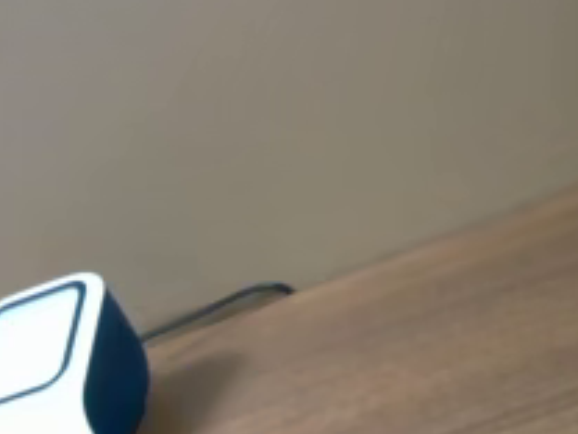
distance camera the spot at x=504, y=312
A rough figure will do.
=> 20 inches.
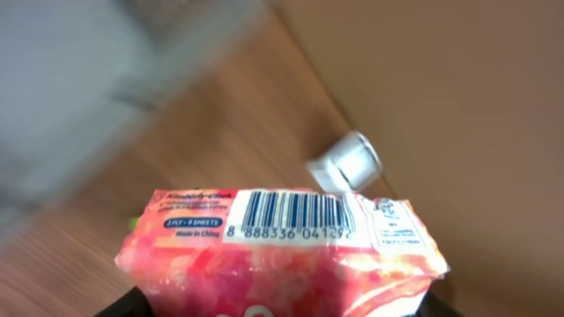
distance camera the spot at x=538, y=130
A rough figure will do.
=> 17 inches.
